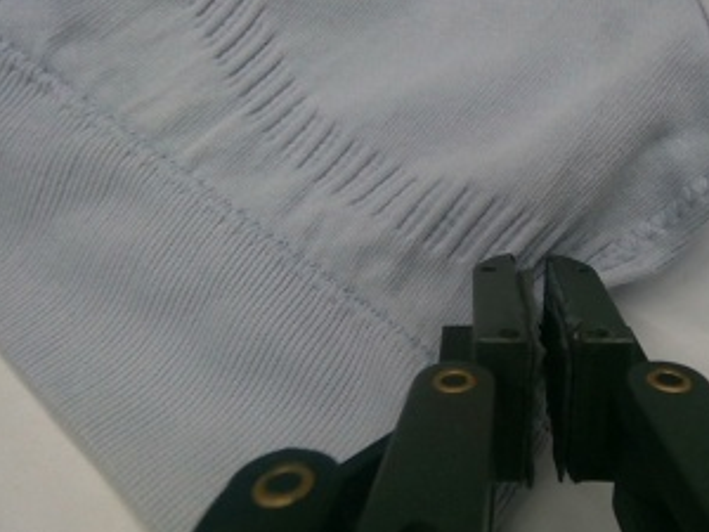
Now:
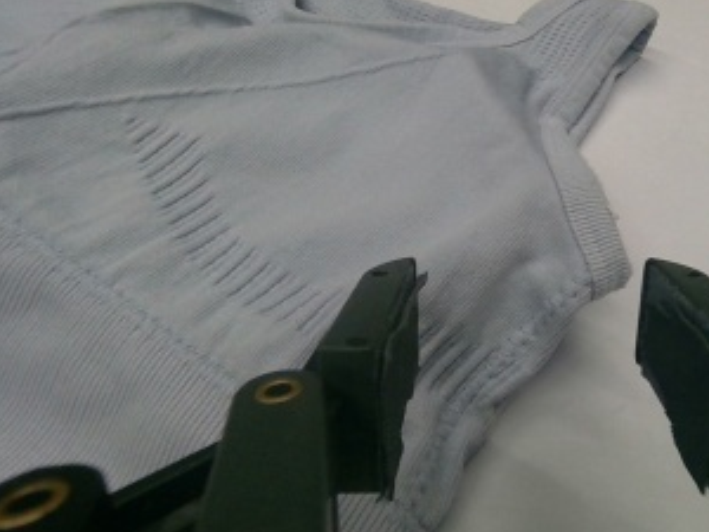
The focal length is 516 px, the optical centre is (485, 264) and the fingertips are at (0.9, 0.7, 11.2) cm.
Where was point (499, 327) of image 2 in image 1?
[622, 216]
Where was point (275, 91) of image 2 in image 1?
out of view
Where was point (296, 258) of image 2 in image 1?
[385, 134]
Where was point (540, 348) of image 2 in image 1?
[670, 244]
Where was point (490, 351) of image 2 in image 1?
[607, 242]
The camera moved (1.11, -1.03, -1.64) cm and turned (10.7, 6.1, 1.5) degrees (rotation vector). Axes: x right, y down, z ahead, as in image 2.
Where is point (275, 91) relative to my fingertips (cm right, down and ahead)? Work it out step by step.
Same point in image 1: out of view, so can't triangulate
Depth by eye ~ 21.9 cm
Right of the camera = (x - centre x) * depth / focal length = (275 - 485) * 21.9 / 516 = -8.9 cm
Down from the camera = (y - centre y) * depth / focal length = (91 - 264) * 21.9 / 516 = -7.3 cm
Offset = (right, down, depth) - fingertips = (-8.9, -7.3, 21.9) - (0.9, 0.7, 11.2) = (-9.8, -8.0, 10.7) cm
Between the fingers? no
